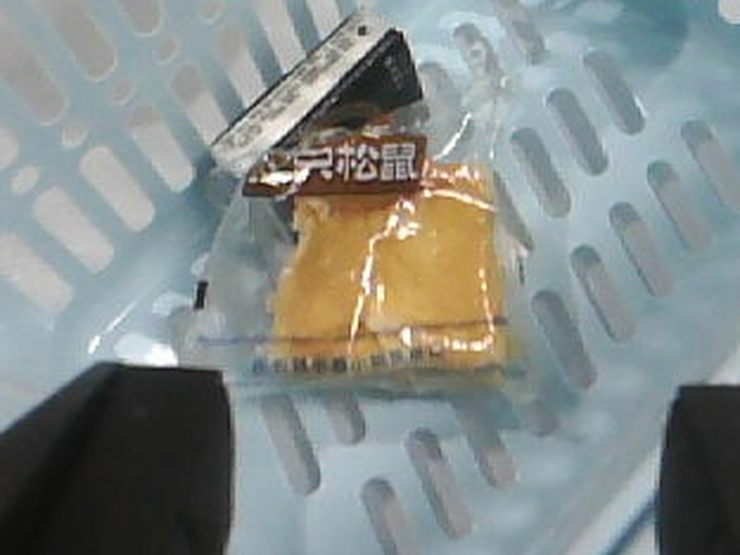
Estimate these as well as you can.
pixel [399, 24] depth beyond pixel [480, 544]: 0.065 m
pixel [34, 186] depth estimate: 0.352 m
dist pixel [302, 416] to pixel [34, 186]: 0.117 m
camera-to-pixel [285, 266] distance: 0.363 m
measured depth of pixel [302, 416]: 0.402 m
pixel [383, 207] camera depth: 0.370 m
